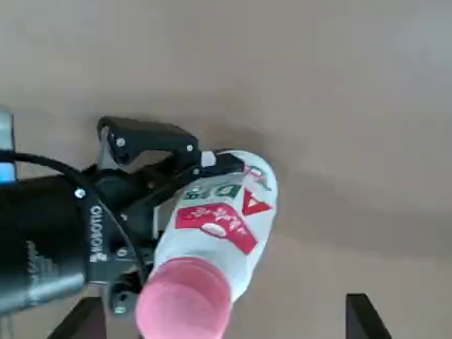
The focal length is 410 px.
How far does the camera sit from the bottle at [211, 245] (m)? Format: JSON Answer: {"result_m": 0.201}
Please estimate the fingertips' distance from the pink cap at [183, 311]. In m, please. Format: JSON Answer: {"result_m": 0.030}
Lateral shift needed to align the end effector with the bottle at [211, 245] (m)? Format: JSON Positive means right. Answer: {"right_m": -0.011}
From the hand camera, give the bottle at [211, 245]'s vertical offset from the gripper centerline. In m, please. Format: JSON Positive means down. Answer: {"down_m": -0.005}
